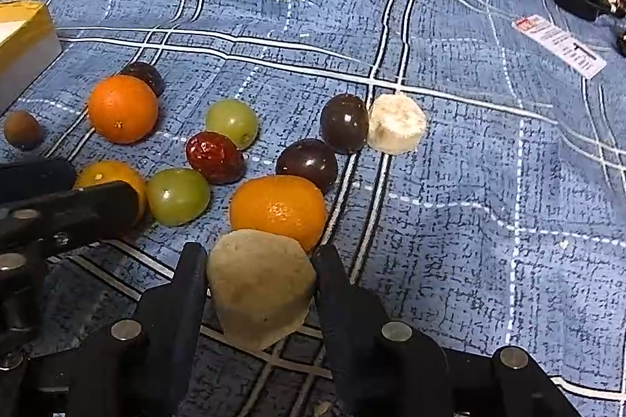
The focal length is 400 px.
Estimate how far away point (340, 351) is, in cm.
7.7
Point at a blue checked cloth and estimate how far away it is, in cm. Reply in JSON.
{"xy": [595, 225], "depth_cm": 13.6}
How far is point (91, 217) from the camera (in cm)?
11.6
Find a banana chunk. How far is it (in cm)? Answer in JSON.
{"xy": [397, 120], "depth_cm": 18.3}
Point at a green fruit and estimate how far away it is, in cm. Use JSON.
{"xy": [231, 117], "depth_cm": 18.3}
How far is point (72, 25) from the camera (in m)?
0.301
